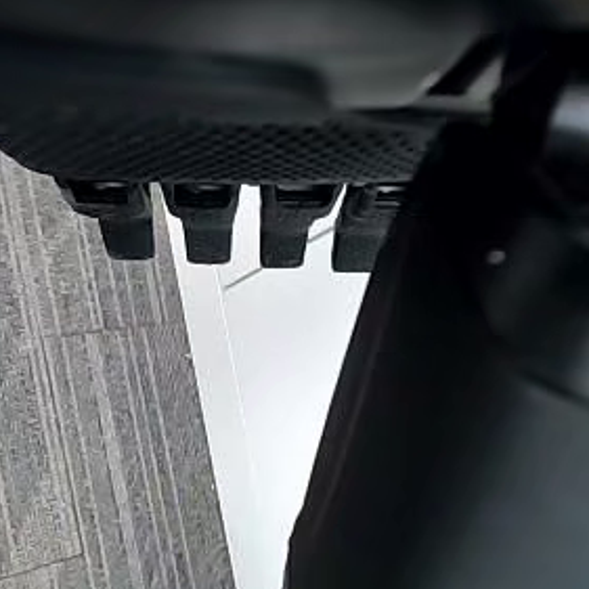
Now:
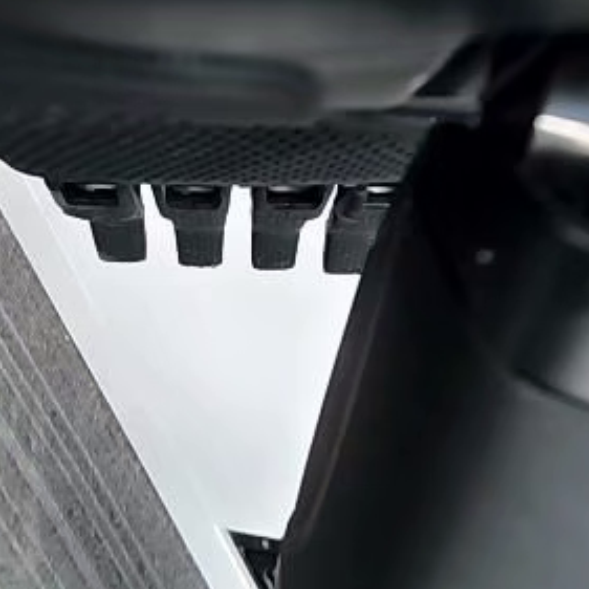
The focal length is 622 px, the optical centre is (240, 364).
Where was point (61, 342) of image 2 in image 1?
[206, 490]
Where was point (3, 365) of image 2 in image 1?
[151, 499]
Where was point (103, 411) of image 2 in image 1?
[223, 566]
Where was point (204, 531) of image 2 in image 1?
out of view
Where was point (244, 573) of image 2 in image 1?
out of view
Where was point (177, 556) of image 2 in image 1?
out of view
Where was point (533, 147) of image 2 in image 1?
on the gripper
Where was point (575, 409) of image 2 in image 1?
on the gripper
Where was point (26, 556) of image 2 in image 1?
out of view
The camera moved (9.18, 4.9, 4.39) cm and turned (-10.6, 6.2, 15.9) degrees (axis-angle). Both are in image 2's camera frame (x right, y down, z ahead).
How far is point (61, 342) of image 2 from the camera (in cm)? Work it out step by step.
In image 1: (206, 490)
Lens distortion: small
Without the rotation = (206, 490) rotated by (10.6, -6.2, -15.9) degrees = (160, 389)
Shift in x = 160 - 61 = 99 px
Pixels from centre = 160 - 240 = -80 px
Depth = (focal length * move right - pixels from centre * move ahead) / shift = (622 * 9.18 - (-80) * 4.39) / 99 = (5709.96 - (-351.2)) / 99 = 6061.16 / 99 = 61.2 cm
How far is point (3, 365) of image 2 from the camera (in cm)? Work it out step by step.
In image 1: (151, 499)
Lens distortion: small
Without the rotation = (151, 499) rotated by (10.6, -6.2, -15.9) degrees = (110, 413)
Shift in x = 110 - 3 = 107 px
Pixels from centre = 110 - 240 = -130 px
Depth = (focal length * move right - pixels from centre * move ahead) / shift = (622 * 9.18 - (-130) * 4.39) / 107 = (5709.96 - (-570.7)) / 107 = 6280.66 / 107 = 58.7 cm
